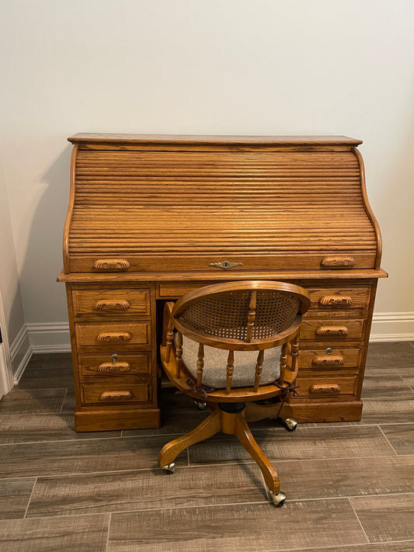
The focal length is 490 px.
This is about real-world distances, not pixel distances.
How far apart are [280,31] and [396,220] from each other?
4.54 ft

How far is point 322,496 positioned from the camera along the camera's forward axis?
6.84 ft

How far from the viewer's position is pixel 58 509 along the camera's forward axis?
1.99m

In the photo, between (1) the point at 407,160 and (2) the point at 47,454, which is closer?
(2) the point at 47,454

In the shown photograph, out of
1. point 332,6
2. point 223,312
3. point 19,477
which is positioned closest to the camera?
point 223,312

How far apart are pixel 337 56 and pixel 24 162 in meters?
1.89

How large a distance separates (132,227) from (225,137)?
824 millimetres

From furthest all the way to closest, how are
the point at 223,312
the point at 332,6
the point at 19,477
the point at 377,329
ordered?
the point at 377,329 → the point at 332,6 → the point at 19,477 → the point at 223,312

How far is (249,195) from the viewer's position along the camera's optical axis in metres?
2.38

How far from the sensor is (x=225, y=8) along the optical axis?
8.67 ft

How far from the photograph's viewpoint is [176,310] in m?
1.81

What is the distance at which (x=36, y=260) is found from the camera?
3.01 metres

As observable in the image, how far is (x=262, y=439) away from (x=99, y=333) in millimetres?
962

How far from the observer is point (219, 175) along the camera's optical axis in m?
2.40

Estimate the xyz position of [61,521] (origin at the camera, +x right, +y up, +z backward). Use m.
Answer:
(-0.57, -0.97, -1.94)

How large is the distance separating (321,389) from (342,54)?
6.17 feet

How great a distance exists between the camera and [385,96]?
2912 mm

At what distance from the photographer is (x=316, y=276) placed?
89.1 inches

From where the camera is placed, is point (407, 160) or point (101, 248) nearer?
point (101, 248)

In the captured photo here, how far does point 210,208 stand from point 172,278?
40cm

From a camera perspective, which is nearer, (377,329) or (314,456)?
(314,456)

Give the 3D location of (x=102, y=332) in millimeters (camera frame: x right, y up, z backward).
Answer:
(-491, -268, -2309)

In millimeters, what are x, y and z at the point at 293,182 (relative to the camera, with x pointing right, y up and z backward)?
(429, 464, -2432)
